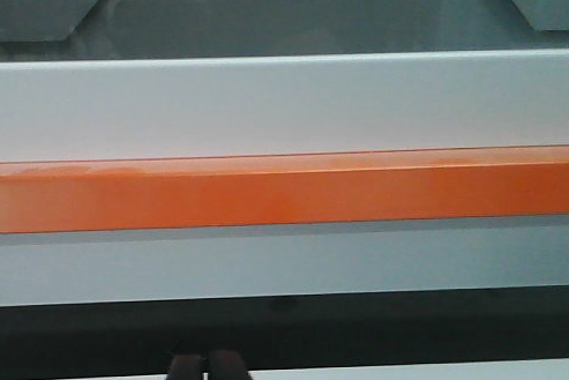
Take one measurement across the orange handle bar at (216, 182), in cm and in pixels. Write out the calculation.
Physical span: about 2.7 cm
Edges: (215, 158), (218, 225)
Span in the image = sqrt((218 - 215)^2 + (225 - 158)^2) = 67 px
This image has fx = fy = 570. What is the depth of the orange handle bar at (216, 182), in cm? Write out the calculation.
Distance from the camera = focal length * physical span / span in the image = 570 * 2.7 / 67 = 23.0 cm
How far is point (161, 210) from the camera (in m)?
0.210
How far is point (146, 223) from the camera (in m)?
0.211
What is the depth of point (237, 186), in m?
0.208
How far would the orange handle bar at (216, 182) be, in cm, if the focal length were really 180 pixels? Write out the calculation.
Distance from the camera = focal length * physical span / span in the image = 180 * 2.7 / 67 = 7.3 cm
